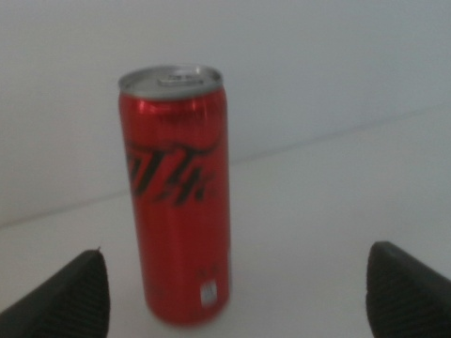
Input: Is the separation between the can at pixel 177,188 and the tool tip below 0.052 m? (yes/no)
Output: No
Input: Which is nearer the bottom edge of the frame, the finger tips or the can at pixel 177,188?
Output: The finger tips
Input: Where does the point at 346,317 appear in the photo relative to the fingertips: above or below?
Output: Below
